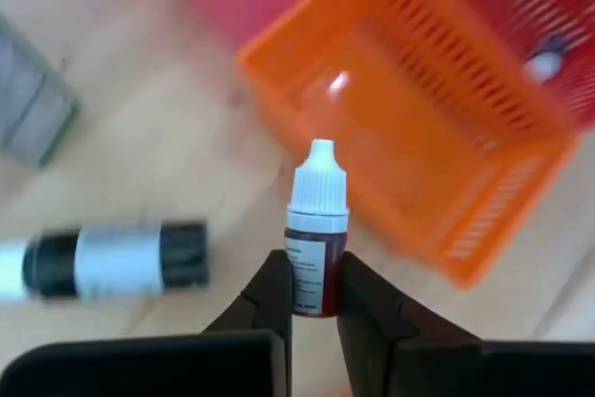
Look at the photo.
Input: closer one? the small dropper bottle @ [317, 210] / the red basket @ [590, 21]
Answer in a sentence.
Output: Of the small dropper bottle @ [317, 210] and the red basket @ [590, 21], the camera is closer to the small dropper bottle.
Input: Please work out how wide the small dropper bottle @ [317, 210] is. In inches, please. Answer in a sentence.
Output: The estimated width of the small dropper bottle @ [317, 210] is 0.6 in.
Input: Along its longest axis, how long is the small dropper bottle @ [317, 210] in inches? Answer in a sentence.
Output: Lengthwise, the small dropper bottle @ [317, 210] comes in at around 1.9 in.
Input: What distance separates the orange basket @ [389, 76] from the camera in inches? Answer in a sentence.
Output: From the viewpoint of this photo, the orange basket @ [389, 76] is 9.1 in away.
